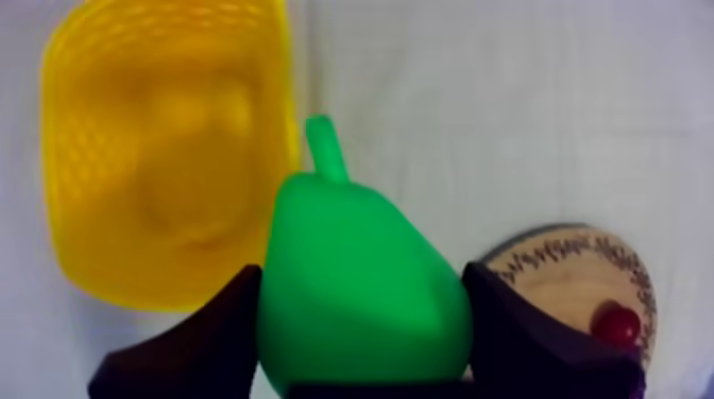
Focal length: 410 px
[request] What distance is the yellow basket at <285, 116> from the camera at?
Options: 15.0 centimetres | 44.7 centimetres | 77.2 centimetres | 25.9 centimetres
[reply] 25.9 centimetres
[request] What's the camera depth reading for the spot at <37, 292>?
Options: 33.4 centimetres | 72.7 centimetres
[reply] 33.4 centimetres
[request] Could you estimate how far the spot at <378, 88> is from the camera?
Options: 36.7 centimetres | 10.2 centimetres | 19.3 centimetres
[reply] 36.7 centimetres
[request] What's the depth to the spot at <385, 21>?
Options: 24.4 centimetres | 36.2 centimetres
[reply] 36.2 centimetres
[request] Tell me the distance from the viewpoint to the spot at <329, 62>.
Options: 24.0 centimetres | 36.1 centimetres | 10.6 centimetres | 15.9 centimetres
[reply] 36.1 centimetres
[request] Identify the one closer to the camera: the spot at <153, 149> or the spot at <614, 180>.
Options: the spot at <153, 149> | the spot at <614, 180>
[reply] the spot at <153, 149>
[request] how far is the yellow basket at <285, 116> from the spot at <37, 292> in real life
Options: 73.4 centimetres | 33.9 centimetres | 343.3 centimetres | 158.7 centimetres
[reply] 33.9 centimetres
